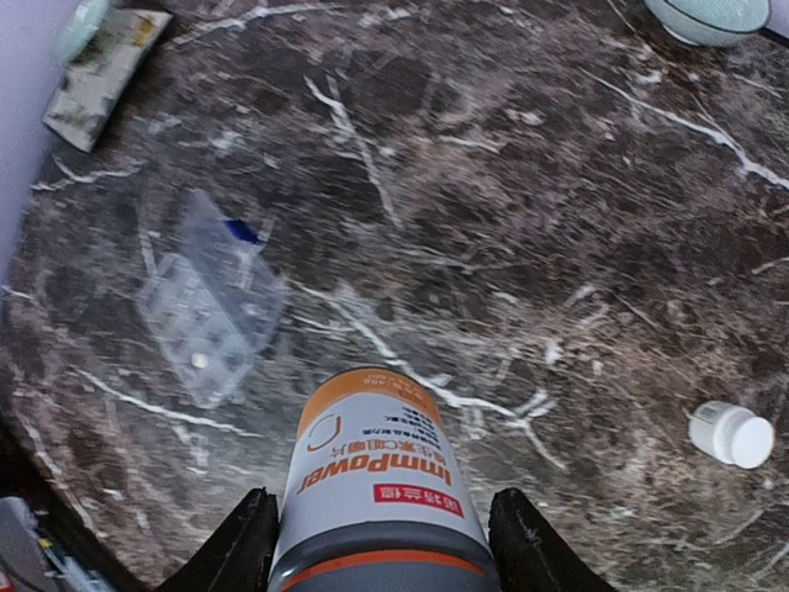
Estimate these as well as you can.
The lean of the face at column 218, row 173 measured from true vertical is 90°.
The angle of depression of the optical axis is 73°.
